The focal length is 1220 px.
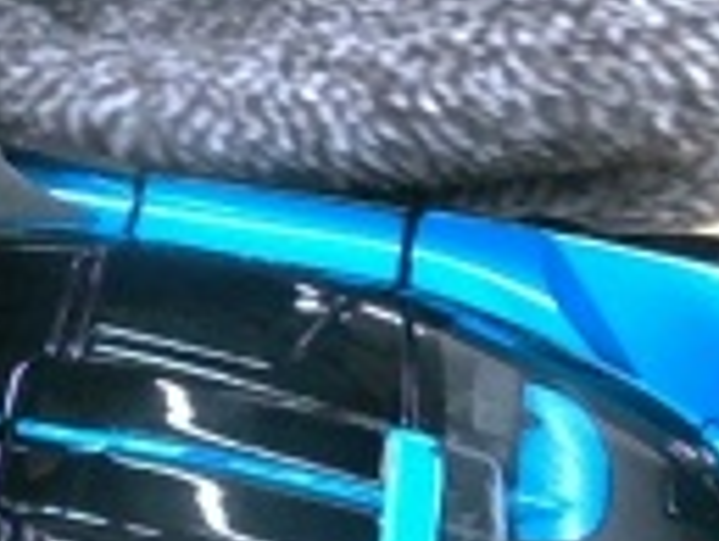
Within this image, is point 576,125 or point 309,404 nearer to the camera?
point 309,404

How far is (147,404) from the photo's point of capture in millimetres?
89

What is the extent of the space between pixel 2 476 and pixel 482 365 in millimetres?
40

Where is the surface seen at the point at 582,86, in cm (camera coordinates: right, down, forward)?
(1.9, -1.6, 11.3)

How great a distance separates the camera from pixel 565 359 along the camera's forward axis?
0.106 meters

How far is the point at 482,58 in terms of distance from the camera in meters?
0.114

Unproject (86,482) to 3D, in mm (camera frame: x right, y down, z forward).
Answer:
(-19, 15, 85)

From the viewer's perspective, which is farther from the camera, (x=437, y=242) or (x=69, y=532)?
(x=437, y=242)

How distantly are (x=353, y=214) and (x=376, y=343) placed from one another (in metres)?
0.016

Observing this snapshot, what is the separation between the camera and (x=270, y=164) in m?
0.114

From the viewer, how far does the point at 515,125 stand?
0.113m

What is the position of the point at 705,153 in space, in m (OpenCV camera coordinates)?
(0.029, -0.011, 0.117)

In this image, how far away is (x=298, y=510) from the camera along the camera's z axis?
87 mm

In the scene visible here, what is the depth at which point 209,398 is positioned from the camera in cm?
9.0

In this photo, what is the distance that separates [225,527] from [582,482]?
31 millimetres

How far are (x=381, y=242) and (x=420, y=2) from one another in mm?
24

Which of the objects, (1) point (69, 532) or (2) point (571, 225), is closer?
(1) point (69, 532)

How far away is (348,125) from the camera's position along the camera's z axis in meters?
0.114

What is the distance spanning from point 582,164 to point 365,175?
0.019 meters

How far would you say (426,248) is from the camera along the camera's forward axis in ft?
0.358

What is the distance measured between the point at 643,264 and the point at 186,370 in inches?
1.63
